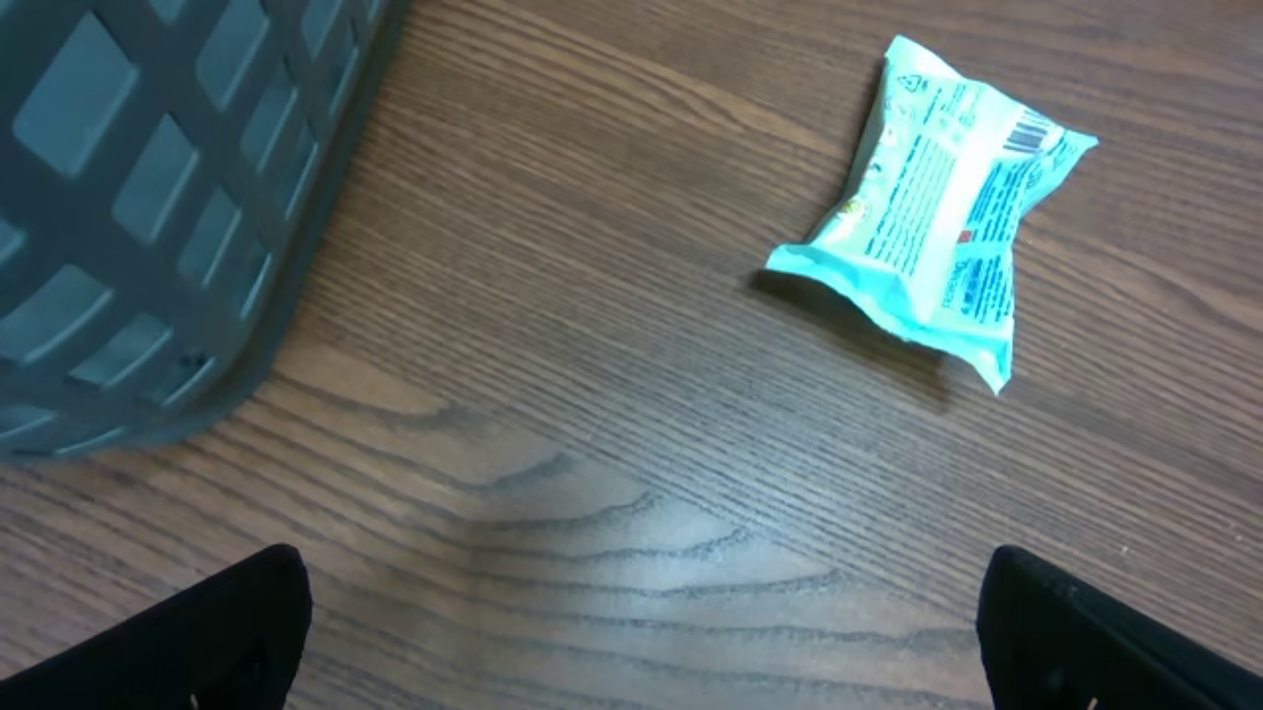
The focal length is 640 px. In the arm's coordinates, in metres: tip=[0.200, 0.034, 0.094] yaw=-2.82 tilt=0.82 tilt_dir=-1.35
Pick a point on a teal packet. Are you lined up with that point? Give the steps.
Teal packet: at (962, 158)
Spot straight below the gripper: (592, 588)
Gap right in the picture: about 0.126 m
Gap up in the picture: about 0.147 m
Picture right, in the arm's axes = (cos(yaw), sin(yaw)) = (cos(-2.82), sin(-2.82)) = (-0.949, -0.316)
Picture up, in the arm's axes = (-sin(yaw), cos(yaw)) = (0.316, -0.949)
Move = gap right * picture right + gap up * picture up = 0.126 * (-0.949, -0.316) + 0.147 * (0.316, -0.949) = (-0.073, -0.179) m
Goal = tip + move = (0.200, 0.034) + (-0.073, -0.179) = (0.127, -0.145) m
Distance to move = sqrt((-0.073)^2 + (-0.179)^2) = 0.193 m
Lined up (within 0.02 m)? 0.193 >= 0.02, so no
